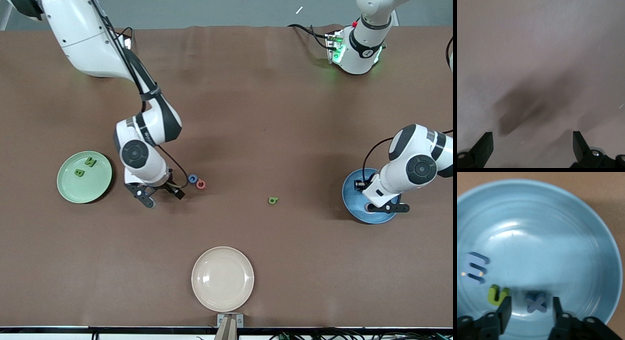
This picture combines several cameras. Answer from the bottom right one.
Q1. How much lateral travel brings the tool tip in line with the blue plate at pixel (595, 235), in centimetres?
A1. 6.2 centimetres to the right to line up with the blue plate at pixel (595, 235).

